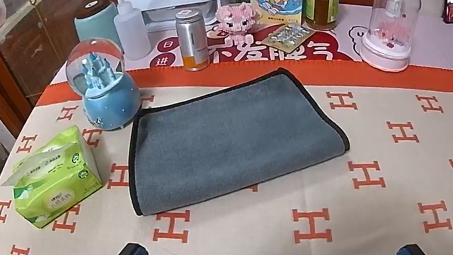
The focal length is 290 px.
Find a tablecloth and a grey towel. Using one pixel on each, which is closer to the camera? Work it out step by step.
Tablecloth: at (366, 222), depth ≈ 35.1 cm
Grey towel: at (231, 144), depth ≈ 41.0 cm
Compare the depths: 35.1 < 41.0
Answer: tablecloth
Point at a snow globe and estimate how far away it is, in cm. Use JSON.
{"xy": [104, 94], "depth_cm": 39.6}
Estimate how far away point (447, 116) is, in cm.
46.2
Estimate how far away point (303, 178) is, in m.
0.39
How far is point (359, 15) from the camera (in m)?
0.68
